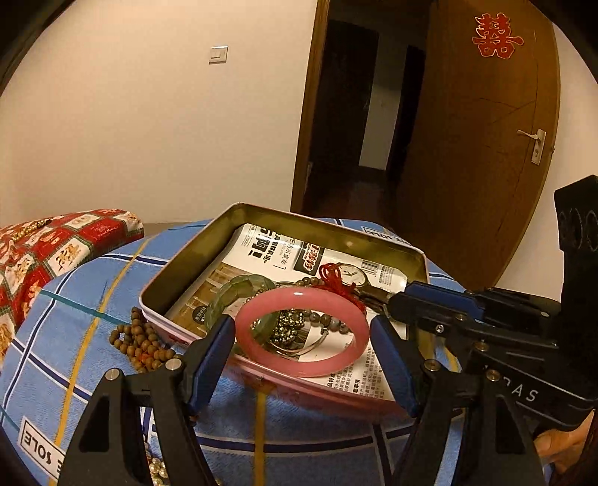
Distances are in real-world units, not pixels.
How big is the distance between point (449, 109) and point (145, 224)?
187.9 cm

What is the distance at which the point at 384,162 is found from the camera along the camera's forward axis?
2.784 meters

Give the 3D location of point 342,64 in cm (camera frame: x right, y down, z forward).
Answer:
(47.0, -218.0, 188.4)

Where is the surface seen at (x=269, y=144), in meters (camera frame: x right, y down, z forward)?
(-0.158, -0.567, 1.044)

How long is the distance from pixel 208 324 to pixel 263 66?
44.56 inches

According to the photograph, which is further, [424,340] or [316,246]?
[316,246]

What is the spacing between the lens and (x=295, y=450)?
0.102 m

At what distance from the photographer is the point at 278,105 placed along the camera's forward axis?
3.040 ft

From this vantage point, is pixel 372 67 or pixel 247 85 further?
pixel 372 67

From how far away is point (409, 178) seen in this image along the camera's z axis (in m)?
1.369

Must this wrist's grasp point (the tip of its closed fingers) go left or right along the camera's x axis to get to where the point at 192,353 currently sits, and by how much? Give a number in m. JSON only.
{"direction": "left", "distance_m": 0.044}

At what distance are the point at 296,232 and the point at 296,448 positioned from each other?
0.626ft

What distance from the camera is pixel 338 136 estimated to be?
2458 mm

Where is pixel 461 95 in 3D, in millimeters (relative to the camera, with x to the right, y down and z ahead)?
(826, -837, 740)

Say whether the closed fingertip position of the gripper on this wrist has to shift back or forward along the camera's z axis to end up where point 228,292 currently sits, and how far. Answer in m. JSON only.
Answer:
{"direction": "forward", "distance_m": 0.049}

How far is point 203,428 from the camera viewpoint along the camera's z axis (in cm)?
10.5

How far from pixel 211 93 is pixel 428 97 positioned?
1251mm

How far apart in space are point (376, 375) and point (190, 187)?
1241 millimetres

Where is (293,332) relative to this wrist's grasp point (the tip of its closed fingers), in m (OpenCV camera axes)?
(-0.005, 0.022, 0.037)

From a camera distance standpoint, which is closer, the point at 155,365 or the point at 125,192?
the point at 155,365

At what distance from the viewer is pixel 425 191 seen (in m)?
1.207

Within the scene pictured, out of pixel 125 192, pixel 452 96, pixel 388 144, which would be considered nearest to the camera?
pixel 452 96

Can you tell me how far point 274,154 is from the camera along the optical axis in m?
1.084

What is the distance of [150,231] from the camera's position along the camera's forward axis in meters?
1.164

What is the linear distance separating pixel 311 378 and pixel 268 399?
3.3 cm

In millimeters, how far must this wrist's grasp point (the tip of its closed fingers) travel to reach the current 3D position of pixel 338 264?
102

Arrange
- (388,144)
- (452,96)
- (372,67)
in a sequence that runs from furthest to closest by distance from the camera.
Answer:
(388,144)
(372,67)
(452,96)
